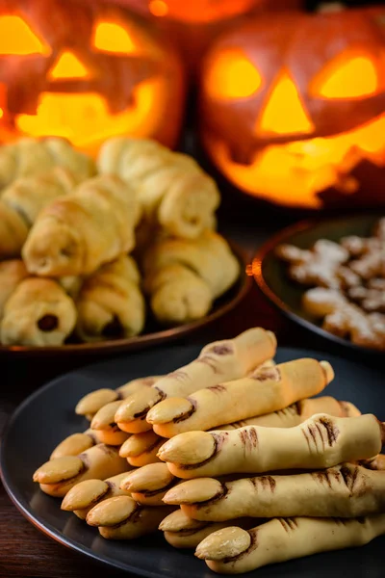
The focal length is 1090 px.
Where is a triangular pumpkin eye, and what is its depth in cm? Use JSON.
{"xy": [347, 78], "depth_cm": 77.7}
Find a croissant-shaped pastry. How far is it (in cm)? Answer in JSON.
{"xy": [164, 184], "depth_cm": 62.2}
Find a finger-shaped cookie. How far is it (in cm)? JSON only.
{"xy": [273, 446], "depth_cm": 43.5}
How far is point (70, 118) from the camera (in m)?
0.77
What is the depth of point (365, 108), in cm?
76.9
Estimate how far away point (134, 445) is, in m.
0.45
